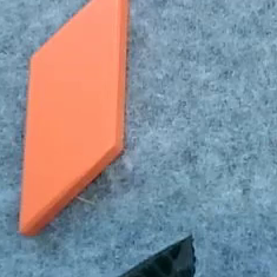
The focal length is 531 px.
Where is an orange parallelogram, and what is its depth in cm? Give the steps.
Location: (72, 104)
Endpoints: (28, 103), (125, 109)
Span in pixels = √((125 - 28)² + (109 - 103)²) = 97 px
Physical span ≈ 2.6 cm
Depth = focal length × physical span / span in pixels = 531 × 2.6 / 97 = 14.2 cm
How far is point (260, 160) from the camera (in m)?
0.140
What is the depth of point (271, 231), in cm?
13.7
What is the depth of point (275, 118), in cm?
14.1
